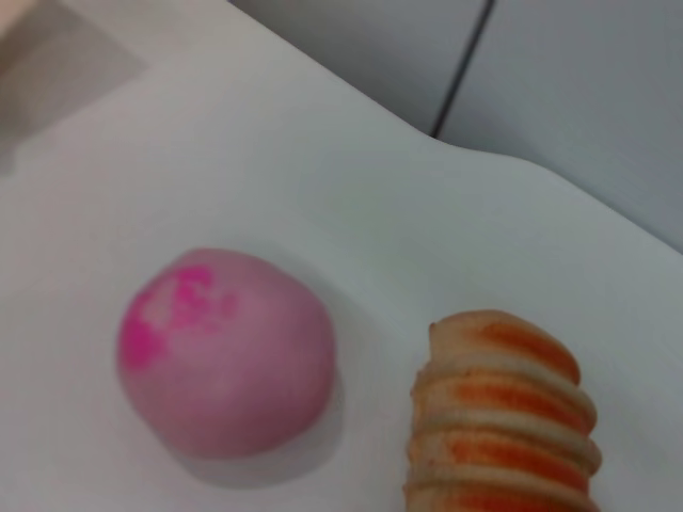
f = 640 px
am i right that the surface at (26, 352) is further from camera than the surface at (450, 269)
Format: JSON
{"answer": false}

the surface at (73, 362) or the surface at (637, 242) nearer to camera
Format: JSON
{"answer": "surface at (73, 362)"}

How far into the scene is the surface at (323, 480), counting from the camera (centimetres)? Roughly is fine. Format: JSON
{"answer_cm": 23}

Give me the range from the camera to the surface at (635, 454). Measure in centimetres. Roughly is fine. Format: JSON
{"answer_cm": 25}

